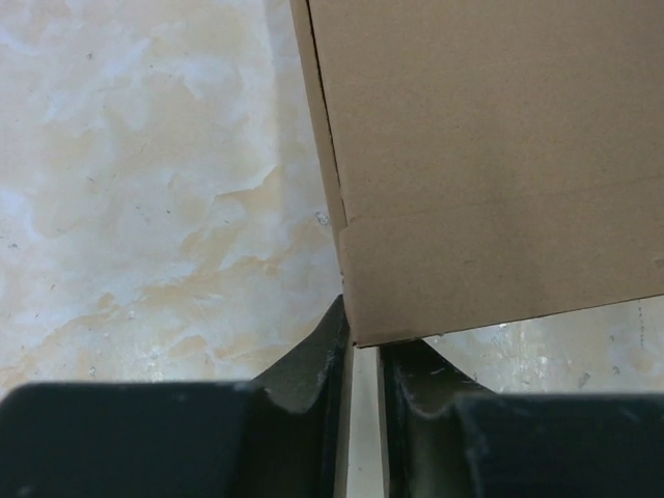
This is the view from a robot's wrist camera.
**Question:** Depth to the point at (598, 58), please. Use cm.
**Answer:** Roughly 12.1 centimetres.

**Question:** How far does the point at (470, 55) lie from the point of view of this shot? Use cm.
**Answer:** Around 12.3 centimetres.

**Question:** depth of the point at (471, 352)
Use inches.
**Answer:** It's 6.4 inches away.

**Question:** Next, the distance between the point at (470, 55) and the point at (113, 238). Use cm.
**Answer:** It comes to 14.3 centimetres.

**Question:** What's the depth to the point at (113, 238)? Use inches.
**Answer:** Looks like 7.0 inches.

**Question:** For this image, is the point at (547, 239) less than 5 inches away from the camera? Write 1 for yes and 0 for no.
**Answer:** 1

